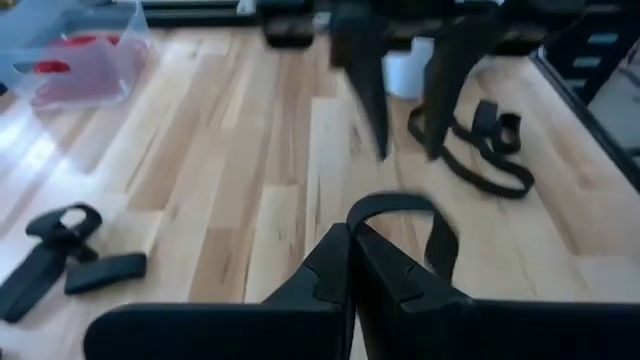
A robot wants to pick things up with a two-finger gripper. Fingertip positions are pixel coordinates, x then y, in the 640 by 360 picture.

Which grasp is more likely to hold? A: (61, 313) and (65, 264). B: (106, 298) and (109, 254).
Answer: B

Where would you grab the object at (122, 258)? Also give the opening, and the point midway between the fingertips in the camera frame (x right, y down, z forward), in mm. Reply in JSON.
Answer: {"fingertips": [[110, 298], [112, 252]], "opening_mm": 41, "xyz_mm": [-167, 73, 255]}

